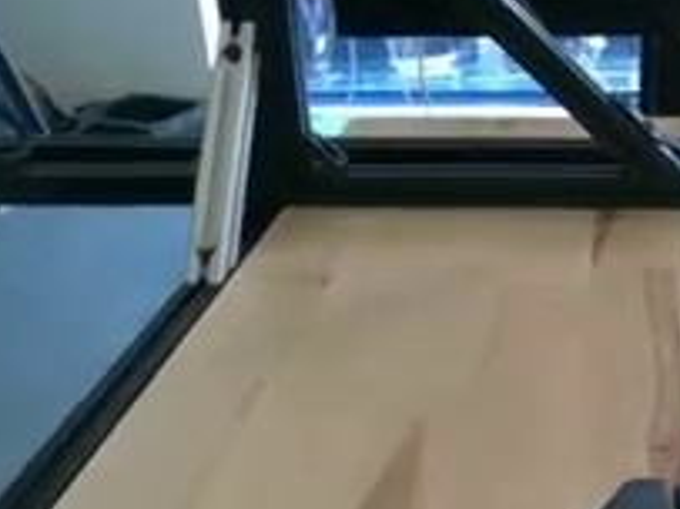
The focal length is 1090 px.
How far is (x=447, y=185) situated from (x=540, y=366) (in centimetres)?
20.5

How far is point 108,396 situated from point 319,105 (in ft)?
0.863

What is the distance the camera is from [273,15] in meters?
0.632

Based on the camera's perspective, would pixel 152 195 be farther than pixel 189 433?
Yes

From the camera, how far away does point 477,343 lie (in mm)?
489

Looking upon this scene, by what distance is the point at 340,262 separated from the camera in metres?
0.589

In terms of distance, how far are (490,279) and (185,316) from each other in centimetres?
14.9

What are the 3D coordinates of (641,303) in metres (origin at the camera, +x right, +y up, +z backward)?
(0.146, -0.023, -0.511)

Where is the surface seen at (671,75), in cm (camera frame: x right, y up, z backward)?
(31.0, 17.0, -99.0)

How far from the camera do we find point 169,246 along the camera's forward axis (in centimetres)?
63.9

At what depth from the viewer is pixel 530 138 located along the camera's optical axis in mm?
673

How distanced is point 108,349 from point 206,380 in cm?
6.1

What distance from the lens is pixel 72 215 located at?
2.311ft

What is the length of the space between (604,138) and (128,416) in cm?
31.1

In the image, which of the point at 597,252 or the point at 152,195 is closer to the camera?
the point at 597,252

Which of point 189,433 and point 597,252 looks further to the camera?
point 597,252

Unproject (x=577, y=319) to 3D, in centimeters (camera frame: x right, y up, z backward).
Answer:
(11.2, -3.0, -50.0)

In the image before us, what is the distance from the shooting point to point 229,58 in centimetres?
63.2

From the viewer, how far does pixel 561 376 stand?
1.492 feet

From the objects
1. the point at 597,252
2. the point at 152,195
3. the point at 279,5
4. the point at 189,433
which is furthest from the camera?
the point at 152,195

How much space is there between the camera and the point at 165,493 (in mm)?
408

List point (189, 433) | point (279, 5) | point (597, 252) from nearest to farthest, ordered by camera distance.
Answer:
point (189, 433) → point (597, 252) → point (279, 5)

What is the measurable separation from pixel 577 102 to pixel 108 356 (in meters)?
0.285
